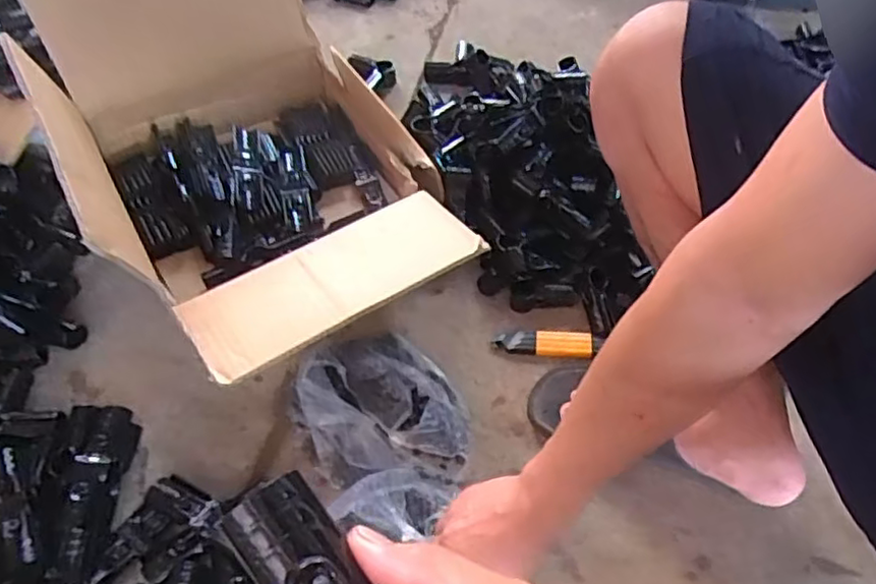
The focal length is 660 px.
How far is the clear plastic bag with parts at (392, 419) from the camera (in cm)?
71.4
